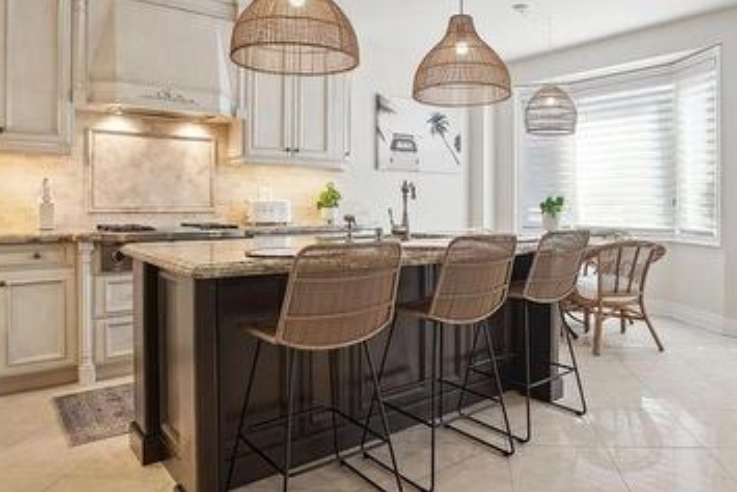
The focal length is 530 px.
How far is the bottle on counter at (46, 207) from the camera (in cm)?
353.0
